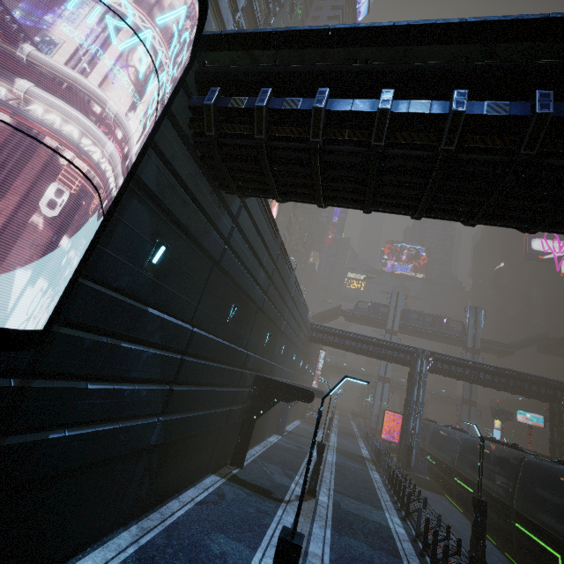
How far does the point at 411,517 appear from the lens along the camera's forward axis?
49.4 feet

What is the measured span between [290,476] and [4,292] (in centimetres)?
1729

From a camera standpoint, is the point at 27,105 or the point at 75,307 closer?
the point at 27,105

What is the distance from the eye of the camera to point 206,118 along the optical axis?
6.82m

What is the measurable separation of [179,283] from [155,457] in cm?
570

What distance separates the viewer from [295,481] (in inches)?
626

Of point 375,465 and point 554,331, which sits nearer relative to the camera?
point 375,465

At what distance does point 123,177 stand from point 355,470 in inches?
1003

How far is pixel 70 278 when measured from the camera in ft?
15.2

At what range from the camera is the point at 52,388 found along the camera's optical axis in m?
5.14

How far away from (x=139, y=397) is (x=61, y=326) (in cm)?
315

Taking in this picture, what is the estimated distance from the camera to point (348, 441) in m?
34.6

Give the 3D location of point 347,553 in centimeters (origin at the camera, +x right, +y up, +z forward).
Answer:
(238, -986, 1023)

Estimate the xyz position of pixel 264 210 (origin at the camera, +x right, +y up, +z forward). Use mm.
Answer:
(-897, 3749, 14719)

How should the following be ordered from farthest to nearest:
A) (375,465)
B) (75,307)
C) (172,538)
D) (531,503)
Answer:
1. (375,465)
2. (531,503)
3. (172,538)
4. (75,307)

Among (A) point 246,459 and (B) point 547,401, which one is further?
(B) point 547,401

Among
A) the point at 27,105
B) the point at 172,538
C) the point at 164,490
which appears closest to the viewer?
the point at 27,105

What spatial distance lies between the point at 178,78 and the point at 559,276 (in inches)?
4222

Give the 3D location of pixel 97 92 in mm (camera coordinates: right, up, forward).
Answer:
(-3212, 3289, 4906)

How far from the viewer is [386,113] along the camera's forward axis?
5.62m

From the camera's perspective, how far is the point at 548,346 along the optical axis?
169 ft

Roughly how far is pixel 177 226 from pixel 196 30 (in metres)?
4.31

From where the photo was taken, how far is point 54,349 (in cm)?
503
